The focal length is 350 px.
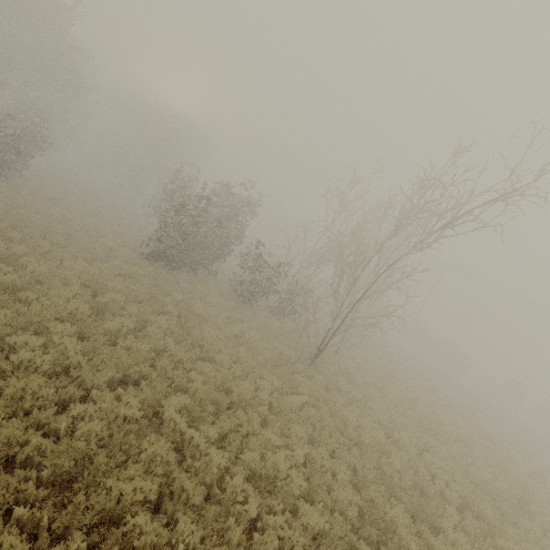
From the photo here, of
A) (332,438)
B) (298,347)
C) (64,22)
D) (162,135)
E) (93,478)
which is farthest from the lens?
(162,135)

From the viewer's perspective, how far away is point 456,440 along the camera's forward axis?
52.7ft

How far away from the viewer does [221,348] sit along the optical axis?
39.6ft

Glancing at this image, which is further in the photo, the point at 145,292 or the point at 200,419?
the point at 145,292

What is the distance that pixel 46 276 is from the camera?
11057 millimetres

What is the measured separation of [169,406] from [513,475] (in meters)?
15.0

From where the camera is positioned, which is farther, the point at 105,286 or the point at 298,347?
the point at 298,347

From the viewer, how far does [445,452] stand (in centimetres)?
1266

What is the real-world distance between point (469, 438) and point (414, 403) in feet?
9.43

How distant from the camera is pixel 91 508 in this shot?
508 cm

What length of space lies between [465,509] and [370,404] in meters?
4.86

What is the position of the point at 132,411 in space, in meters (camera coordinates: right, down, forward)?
(-2.83, 2.74, 7.18)

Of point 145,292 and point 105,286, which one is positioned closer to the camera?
point 105,286

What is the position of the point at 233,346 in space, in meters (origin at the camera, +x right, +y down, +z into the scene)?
(-1.52, 2.67, 13.26)

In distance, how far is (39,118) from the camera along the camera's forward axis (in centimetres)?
3263

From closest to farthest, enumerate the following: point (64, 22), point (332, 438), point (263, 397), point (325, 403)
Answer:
point (332, 438) → point (263, 397) → point (325, 403) → point (64, 22)

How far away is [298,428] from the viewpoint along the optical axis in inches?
386

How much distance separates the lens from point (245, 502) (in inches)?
261

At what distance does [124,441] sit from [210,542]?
220 centimetres

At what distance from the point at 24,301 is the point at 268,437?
741 centimetres

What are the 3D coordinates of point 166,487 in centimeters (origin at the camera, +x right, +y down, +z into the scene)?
(-183, 362, 610)

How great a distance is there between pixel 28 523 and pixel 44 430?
1.56 metres
